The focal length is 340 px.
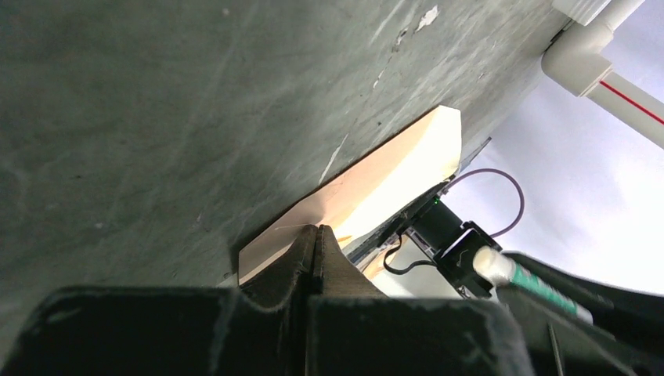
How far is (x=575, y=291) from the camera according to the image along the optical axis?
21.3 centimetres

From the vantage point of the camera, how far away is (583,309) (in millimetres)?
216

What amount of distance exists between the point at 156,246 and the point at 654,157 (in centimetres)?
75.0

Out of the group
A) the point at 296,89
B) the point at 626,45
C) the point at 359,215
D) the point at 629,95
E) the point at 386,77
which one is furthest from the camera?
the point at 626,45

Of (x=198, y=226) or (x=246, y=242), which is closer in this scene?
(x=198, y=226)

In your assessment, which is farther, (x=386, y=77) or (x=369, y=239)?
(x=369, y=239)

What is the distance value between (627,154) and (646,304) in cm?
49.5

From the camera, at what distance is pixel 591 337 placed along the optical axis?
19.1 cm

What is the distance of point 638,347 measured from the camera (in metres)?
0.21

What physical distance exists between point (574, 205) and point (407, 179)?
1.997 ft

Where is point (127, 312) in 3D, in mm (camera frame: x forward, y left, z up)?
(33, 20, -12)

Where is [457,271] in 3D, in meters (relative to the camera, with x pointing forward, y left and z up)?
(0.479, -0.180, -0.115)

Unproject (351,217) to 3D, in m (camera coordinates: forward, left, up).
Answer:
(0.190, -0.012, -0.015)

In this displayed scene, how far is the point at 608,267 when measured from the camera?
65.2 centimetres

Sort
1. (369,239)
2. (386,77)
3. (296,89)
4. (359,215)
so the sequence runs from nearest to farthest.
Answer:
(296,89) → (386,77) → (359,215) → (369,239)

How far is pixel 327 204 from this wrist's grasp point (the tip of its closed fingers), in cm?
1.6

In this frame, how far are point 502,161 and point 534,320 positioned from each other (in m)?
0.58

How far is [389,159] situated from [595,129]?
2.043ft

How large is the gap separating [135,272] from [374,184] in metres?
0.12

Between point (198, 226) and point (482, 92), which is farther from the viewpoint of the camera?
point (482, 92)

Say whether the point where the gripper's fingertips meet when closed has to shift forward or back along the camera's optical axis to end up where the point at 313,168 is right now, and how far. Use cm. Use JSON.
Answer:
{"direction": "back", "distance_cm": 4.5}

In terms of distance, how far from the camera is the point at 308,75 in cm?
6.6

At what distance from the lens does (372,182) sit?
0.17 m

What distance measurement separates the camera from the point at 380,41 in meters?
0.08

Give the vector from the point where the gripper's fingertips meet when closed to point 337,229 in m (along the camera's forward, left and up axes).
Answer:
(0.037, -0.009, -0.004)

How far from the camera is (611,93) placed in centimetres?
27.4

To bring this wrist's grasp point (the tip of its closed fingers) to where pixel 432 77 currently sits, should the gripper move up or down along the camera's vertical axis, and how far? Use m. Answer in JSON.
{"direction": "up", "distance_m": 0.059}
